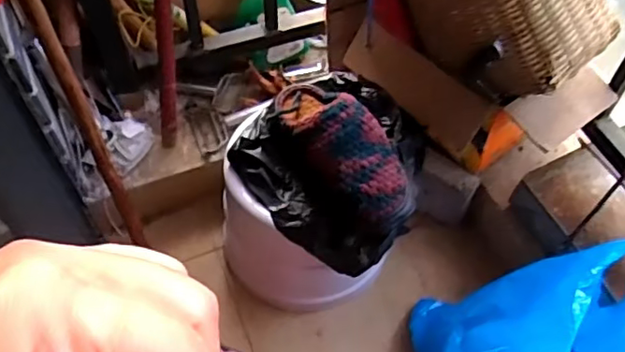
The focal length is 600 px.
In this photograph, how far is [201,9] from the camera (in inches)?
43.50

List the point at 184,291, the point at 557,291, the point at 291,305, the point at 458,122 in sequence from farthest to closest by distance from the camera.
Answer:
1. the point at 291,305
2. the point at 458,122
3. the point at 557,291
4. the point at 184,291

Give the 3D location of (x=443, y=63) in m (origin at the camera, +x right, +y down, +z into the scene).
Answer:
(0.192, -0.165, 0.886)

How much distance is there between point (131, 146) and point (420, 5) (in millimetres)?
513

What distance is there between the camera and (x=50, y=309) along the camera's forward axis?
0.130m

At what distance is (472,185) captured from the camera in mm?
1023

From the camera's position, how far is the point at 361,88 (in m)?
0.926

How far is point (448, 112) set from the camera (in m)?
0.917

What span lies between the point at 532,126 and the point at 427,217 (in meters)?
0.303

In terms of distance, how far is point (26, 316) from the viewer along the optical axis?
0.416 ft

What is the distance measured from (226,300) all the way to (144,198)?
225 millimetres

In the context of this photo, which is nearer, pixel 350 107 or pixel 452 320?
pixel 350 107

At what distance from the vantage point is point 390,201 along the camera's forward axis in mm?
758

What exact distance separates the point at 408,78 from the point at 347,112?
217mm

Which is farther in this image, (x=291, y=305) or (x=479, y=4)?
(x=291, y=305)

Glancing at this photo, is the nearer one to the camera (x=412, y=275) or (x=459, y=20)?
(x=459, y=20)

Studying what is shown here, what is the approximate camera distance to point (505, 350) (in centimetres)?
72.0

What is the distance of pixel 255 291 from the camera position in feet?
3.447

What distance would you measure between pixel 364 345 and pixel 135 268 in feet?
2.733

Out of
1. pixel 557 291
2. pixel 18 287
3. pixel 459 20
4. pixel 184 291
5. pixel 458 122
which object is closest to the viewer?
pixel 18 287

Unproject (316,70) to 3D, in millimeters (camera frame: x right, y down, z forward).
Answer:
(8, -201, 1157)

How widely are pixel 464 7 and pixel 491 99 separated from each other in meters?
0.138

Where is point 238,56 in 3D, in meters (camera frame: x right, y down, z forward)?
(-0.138, -0.220, 1.119)
